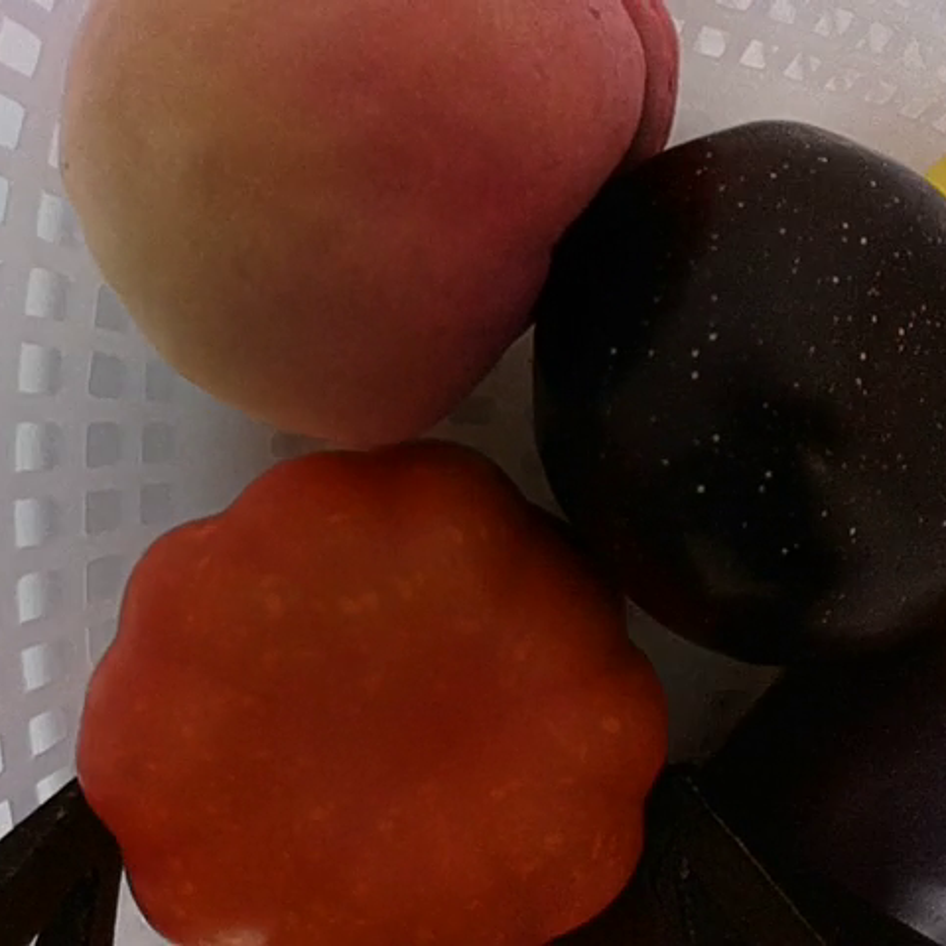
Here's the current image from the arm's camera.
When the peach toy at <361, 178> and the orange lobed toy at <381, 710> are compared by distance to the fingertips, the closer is the orange lobed toy.
